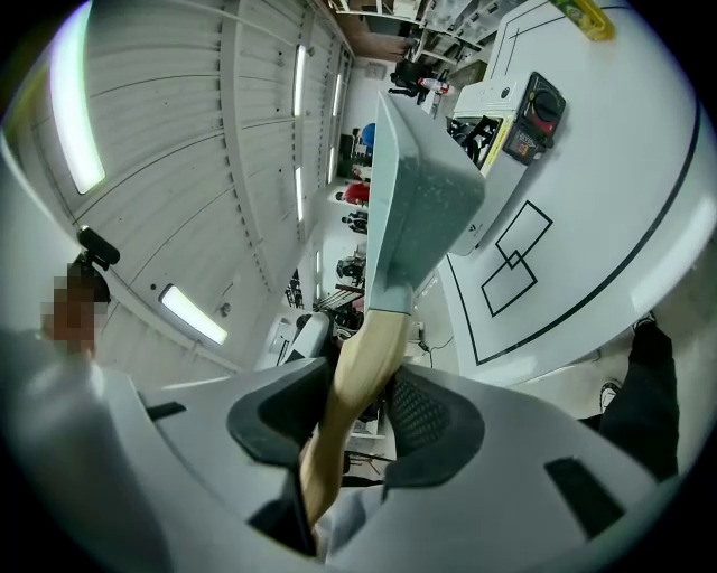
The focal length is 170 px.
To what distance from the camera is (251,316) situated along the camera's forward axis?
3.30 meters

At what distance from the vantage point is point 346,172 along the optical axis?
208.55 inches

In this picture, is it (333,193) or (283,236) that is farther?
(333,193)

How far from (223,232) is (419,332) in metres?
3.12

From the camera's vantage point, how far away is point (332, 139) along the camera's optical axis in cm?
434.7

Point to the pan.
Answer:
(421, 189)

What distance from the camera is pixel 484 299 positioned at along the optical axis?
0.896 feet

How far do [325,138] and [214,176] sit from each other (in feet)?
13.75

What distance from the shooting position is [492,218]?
0.25 m

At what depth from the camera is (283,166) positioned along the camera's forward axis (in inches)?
120.75

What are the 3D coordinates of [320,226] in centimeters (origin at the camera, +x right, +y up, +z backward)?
(-118.5, 177.0, -523.7)

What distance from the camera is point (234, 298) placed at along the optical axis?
2.61 meters

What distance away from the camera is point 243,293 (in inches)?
112.99

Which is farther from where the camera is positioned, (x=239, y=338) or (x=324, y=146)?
(x=324, y=146)

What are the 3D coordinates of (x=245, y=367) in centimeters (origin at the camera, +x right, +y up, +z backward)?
(-231.6, -179.1, -290.7)

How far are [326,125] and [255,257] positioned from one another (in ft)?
14.49

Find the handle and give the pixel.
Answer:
[359, 369]

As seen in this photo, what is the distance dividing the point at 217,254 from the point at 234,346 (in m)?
1.82

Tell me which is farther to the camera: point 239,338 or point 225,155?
point 239,338
